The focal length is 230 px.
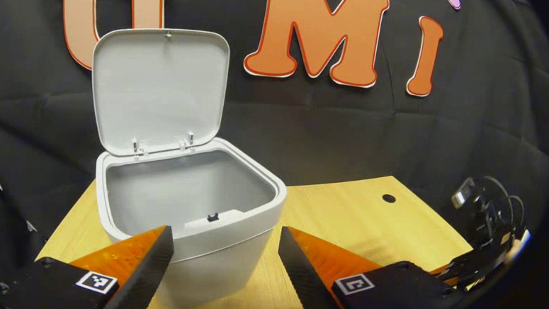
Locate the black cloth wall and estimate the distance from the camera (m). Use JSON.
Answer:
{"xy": [338, 135], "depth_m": 0.687}

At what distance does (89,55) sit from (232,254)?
1.822ft

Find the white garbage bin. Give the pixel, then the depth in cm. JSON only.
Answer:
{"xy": [202, 252], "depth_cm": 22.6}

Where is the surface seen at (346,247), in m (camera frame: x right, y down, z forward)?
(0.210, 0.293, 0.564)

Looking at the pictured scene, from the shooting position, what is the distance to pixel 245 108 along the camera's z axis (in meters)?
0.545

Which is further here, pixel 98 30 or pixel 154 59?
pixel 98 30

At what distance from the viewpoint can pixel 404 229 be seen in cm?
62.8

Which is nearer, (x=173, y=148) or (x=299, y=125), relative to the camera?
(x=173, y=148)

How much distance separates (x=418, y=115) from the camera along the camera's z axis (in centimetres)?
74.0

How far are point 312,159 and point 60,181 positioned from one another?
87.1 centimetres

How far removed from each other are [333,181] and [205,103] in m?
0.632

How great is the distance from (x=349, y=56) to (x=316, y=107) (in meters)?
0.180

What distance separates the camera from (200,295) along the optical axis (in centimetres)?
31.0

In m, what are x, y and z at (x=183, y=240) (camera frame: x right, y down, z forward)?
(-0.084, 0.100, 0.198)

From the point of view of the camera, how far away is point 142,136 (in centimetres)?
31.3

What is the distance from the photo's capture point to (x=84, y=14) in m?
0.277

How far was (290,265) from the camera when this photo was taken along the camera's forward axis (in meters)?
0.128

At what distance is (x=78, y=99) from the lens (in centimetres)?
40.5
